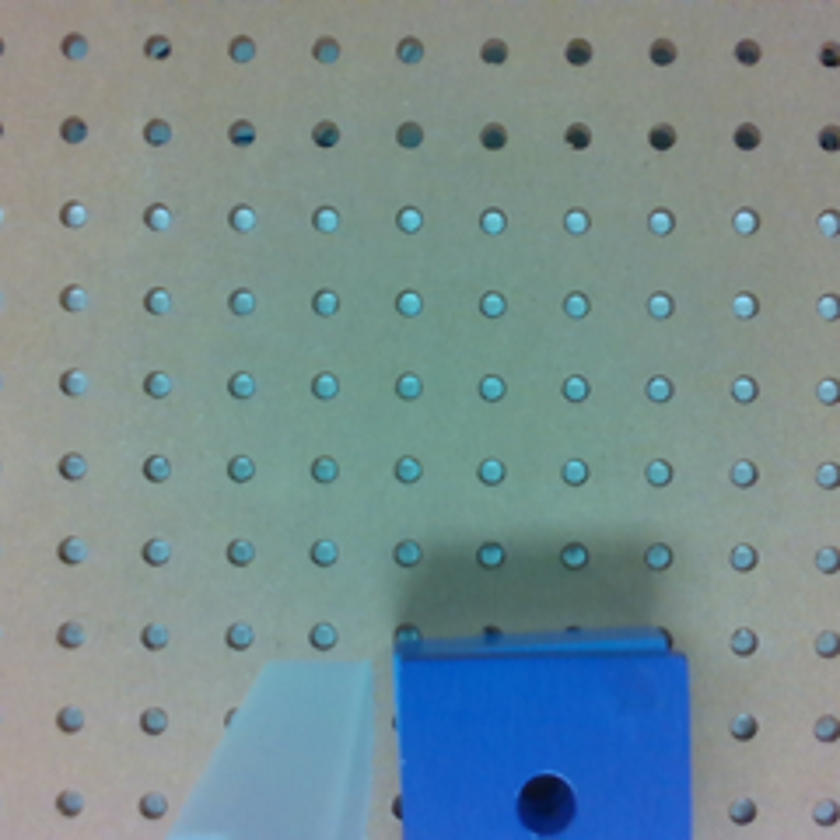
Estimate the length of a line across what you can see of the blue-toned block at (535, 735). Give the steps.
Physical span ≈ 7.9 cm
Edge pixels: (400, 735), (687, 735)
Apparent span = 687 - 400 = 287 px
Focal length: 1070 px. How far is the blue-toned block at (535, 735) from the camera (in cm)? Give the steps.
Depth = focal length * physical span / apparent span = 1070 * 7.9 / 287 = 29.5 cm
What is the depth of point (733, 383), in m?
0.327
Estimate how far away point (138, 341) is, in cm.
32.8
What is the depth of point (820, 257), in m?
0.326
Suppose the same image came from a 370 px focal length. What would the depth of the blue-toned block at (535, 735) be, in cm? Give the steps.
Depth = focal length * physical span / apparent span = 370 * 7.9 / 287 = 10.2 cm
